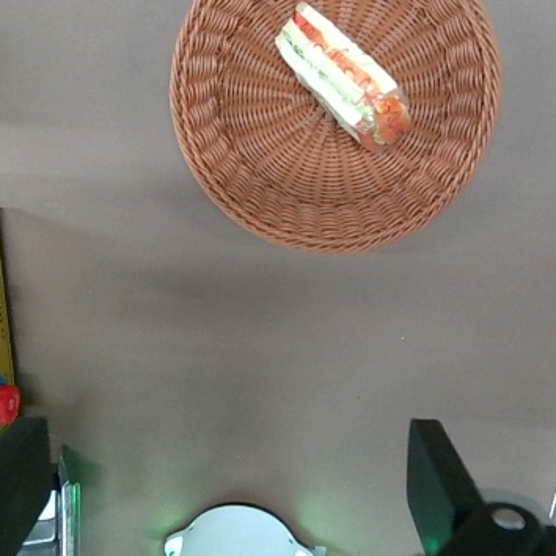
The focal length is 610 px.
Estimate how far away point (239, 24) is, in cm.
56.6
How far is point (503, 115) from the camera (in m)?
0.59
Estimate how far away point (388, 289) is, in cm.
64.8
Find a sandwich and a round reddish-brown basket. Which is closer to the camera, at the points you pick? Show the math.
Sandwich: at (341, 76), depth ≈ 48.8 cm
Round reddish-brown basket: at (226, 146), depth ≈ 59.7 cm
Depths: 48.8 < 59.7
Closer to the camera: sandwich
